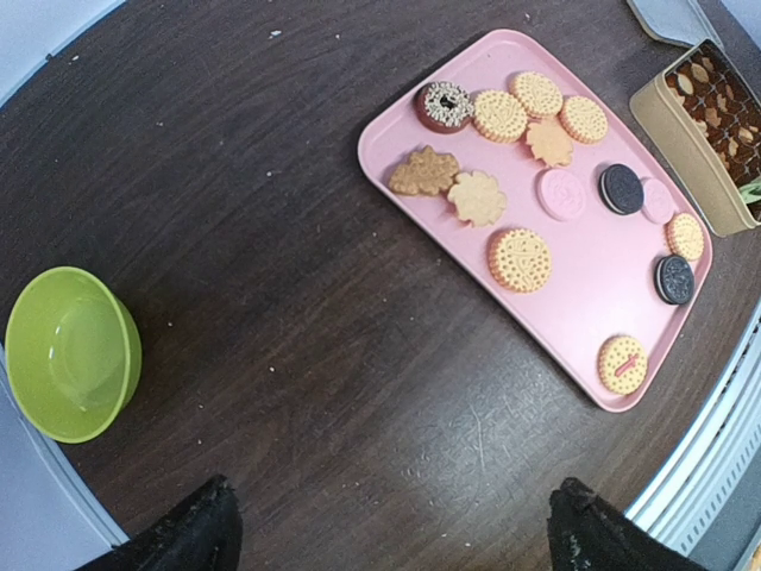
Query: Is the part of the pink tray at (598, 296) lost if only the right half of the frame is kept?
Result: no
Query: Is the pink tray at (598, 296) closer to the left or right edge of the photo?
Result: right
